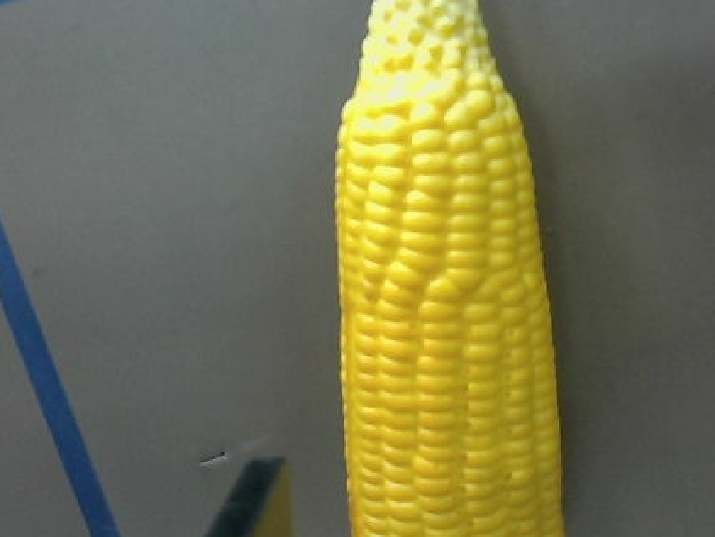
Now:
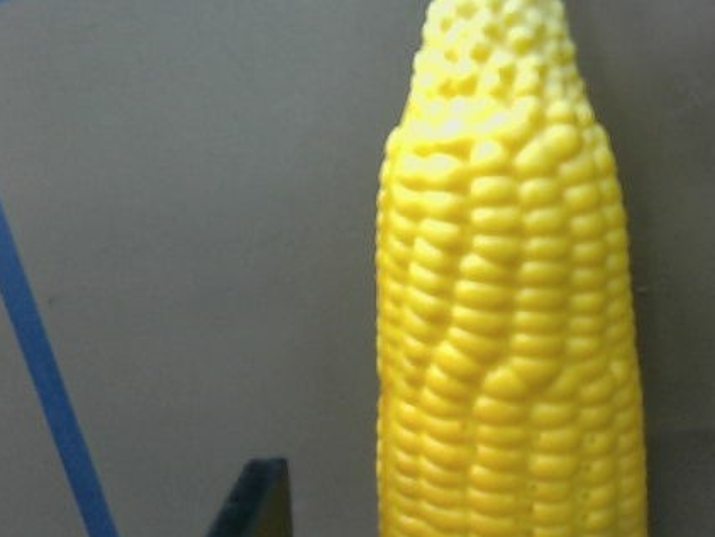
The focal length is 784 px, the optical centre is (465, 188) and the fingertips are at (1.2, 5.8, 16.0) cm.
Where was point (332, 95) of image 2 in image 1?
[290, 81]
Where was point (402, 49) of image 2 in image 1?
[348, 42]
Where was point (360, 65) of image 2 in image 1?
[313, 55]
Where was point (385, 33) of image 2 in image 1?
[333, 28]
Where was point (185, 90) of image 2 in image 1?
[161, 81]
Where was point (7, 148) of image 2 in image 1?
out of view
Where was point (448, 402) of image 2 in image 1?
[399, 308]
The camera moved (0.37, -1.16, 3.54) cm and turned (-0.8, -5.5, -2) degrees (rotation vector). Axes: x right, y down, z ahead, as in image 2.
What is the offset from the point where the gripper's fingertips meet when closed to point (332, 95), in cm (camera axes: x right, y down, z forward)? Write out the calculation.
In image 1: (290, 81)
Lens distortion: small
With the camera's turn undone = (290, 81) rotated by (0.8, 5.5, 2) degrees = (371, 67)
Disparity in x = 371 - 332 = 39 px
Pixels from centre = 371 - 465 = -94 px
Depth = (focal length * move right - pixels from centre * move ahead) / disparity = (784 * 0.37 - (-94) * 3.54) / 39 = (290.08 - (-332.76)) / 39 = 622.84 / 39 = 16.0 cm
Right of the camera = (x - centre x) * depth / focal length = (332 - 465) * 16.0 / 784 = -2.7 cm
Down from the camera = (y - centre y) * depth / focal length = (95 - 188) * 16.0 / 784 = -1.9 cm
From the fingertips = (right, down, depth) - fingertips = (-2.7, -1.9, 16.0) - (1.2, 5.8, 16.0) = (-3.9, -7.7, 0.0) cm
Between the fingers? no
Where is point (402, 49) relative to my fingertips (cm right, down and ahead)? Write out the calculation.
In image 1: (348, 42)
Lens distortion: small
With the camera's turn undone = (348, 42) rotated by (0.8, 5.5, 2) degrees = (429, 29)
Disparity in x = 429 - 402 = 27 px
Pixels from centre = 429 - 465 = -36 px
Depth = (focal length * move right - pixels from centre * move ahead) / disparity = (784 * 0.37 - (-36) * 3.54) / 27 = (290.08 - (-127.44)) / 27 = 417.52 / 27 = 15.5 cm
Right of the camera = (x - centre x) * depth / focal length = (402 - 465) * 15.5 / 784 = -1.2 cm
Down from the camera = (y - centre y) * depth / focal length = (49 - 188) * 15.5 / 784 = -2.7 cm
From the fingertips = (right, down, depth) - fingertips = (-1.2, -2.7, 15.5) - (1.2, 5.8, 16.0) = (-2.4, -8.5, -0.5) cm
Between the fingers? no
